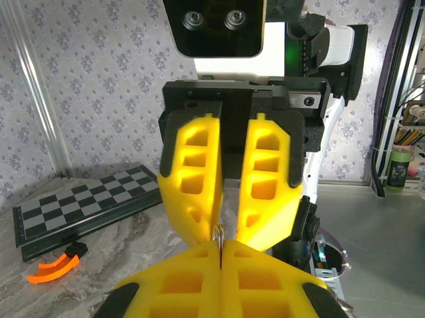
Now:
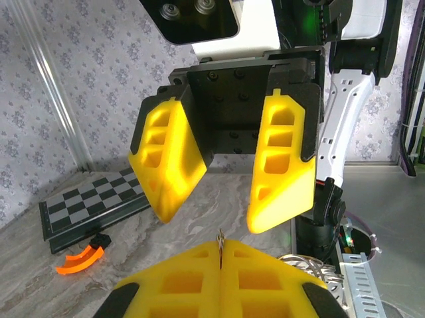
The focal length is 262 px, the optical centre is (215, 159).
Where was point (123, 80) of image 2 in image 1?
[111, 89]
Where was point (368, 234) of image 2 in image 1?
[339, 250]
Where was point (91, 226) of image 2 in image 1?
[68, 234]
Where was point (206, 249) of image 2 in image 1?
on the gripper
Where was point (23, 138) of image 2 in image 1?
[1, 140]
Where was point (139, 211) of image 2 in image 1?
[119, 220]
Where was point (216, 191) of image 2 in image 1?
hidden
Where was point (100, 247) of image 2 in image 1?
[76, 256]
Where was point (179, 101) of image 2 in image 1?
moved
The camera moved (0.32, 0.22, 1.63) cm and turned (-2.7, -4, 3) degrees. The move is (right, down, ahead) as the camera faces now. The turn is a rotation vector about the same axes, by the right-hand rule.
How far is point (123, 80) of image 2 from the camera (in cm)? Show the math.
Match in image 1: (111, 89)
Lens distortion: small
With the camera's turn undone = (111, 89) rotated by (2.7, 4, -3) degrees = (127, 83)
Disparity in x = 127 - 123 = 4 px, too small to triangulate
Estimated depth ≈ 78.4 cm
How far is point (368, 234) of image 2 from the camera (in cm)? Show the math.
Match in image 1: (339, 250)
Lens distortion: small
With the camera's turn undone = (339, 250) rotated by (2.7, 4, -3) degrees = (365, 232)
Disparity in x = 365 - 368 = -3 px, too small to triangulate
Estimated depth ≈ 50.0 cm
